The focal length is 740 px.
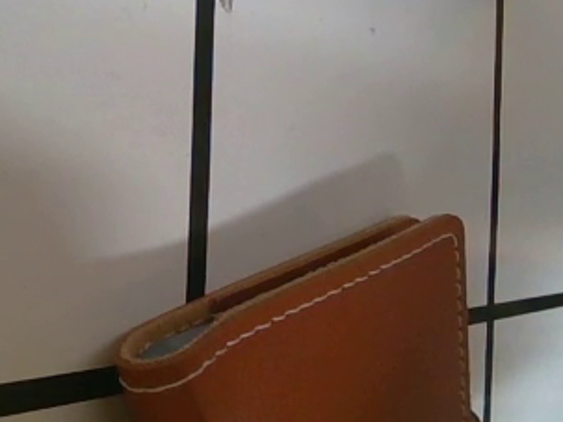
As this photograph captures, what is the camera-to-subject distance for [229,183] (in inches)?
4.40

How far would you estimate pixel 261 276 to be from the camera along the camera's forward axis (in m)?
0.116

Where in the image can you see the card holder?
[346,359]

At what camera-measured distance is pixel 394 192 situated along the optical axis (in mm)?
149

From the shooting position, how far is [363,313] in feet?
0.369

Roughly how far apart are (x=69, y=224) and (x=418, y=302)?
6.0 cm

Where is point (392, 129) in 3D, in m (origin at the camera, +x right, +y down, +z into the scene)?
(0.021, -0.016, 0.148)

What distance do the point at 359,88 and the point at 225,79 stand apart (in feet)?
0.118

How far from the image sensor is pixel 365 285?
112mm

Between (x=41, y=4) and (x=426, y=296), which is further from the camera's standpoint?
(x=426, y=296)

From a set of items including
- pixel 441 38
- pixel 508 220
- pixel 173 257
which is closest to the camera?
pixel 173 257

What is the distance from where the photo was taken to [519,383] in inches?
7.86

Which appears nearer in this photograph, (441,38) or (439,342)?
(439,342)

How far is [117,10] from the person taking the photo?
94mm

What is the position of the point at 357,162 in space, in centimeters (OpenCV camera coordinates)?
(1.4, -0.9, 13.9)

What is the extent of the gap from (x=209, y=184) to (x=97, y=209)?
2.1 centimetres

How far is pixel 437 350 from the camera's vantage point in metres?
0.128

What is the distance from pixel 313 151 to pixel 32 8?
58mm
